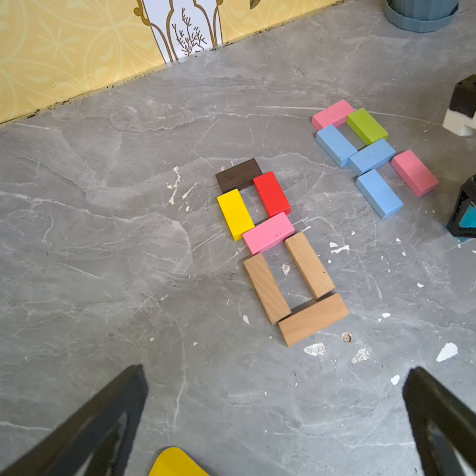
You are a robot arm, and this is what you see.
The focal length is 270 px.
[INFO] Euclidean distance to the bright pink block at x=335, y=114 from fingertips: 38.5 centimeters.
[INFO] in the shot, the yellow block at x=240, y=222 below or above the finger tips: Above.
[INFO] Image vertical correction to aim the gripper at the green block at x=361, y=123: Up.
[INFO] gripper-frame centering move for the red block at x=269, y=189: Left by 0.1 centimeters, down by 2.7 centimeters.
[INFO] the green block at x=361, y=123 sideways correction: Right by 13.4 centimeters.
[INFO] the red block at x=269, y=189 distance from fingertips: 27.6 centimeters.
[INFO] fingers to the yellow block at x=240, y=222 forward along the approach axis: 24.0 centimeters.
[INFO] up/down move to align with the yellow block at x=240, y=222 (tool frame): Down by 5.5 centimeters.
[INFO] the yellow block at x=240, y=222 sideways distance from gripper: Left by 3.7 centimeters.
